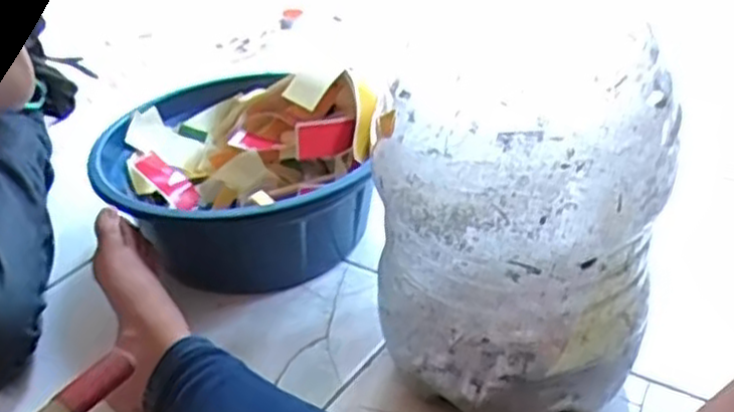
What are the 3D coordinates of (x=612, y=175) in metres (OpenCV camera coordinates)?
(0.171, -0.021, 0.541)

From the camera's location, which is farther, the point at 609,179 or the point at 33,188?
the point at 33,188

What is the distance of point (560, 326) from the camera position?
0.613 meters

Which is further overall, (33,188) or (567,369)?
(33,188)

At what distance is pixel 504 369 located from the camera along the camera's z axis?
0.625 meters

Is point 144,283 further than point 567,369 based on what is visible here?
Yes

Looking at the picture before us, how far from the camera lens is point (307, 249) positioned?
0.869 m

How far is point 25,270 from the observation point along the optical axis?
80.8cm

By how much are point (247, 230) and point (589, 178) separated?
1.309 feet

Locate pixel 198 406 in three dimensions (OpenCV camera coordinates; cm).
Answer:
(-14.2, 16.9, 65.5)

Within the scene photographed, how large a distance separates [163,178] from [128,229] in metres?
0.174

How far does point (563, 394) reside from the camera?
639mm

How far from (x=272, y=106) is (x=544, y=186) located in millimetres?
535

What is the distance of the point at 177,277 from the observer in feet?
2.921

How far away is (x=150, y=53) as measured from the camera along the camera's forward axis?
5.689 ft

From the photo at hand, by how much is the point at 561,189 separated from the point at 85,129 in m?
1.320

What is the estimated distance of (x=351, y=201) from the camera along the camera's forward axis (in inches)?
35.23

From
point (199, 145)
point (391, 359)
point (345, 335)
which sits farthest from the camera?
point (199, 145)

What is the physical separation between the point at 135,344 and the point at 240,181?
11.20 inches

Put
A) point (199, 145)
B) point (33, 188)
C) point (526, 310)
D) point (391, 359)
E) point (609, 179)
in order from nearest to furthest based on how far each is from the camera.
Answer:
1. point (609, 179)
2. point (526, 310)
3. point (391, 359)
4. point (33, 188)
5. point (199, 145)

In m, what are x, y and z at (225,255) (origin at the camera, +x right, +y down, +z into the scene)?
(-0.154, 0.054, 0.846)

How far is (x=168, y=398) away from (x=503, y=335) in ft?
0.982

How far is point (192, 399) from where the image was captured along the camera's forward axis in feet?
2.168
